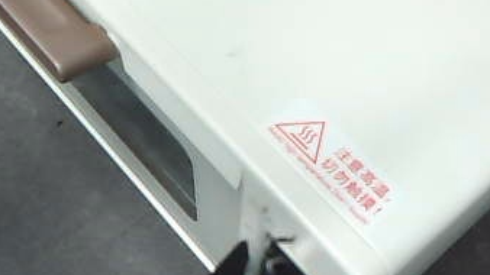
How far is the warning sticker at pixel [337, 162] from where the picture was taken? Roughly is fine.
Approximately 23 cm

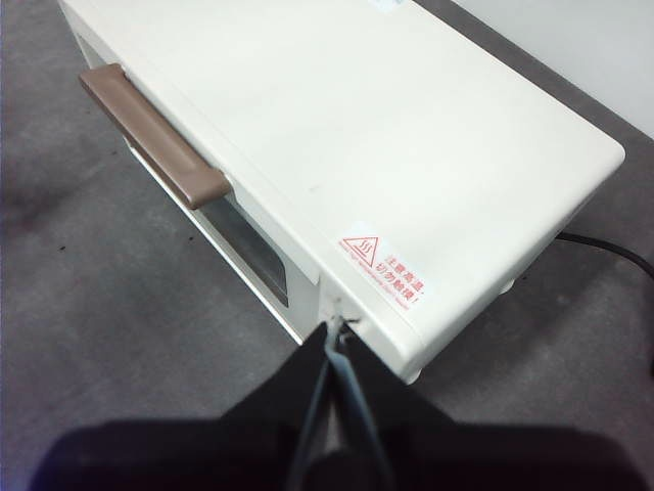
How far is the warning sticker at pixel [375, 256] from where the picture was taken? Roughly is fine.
Approximately 23 cm

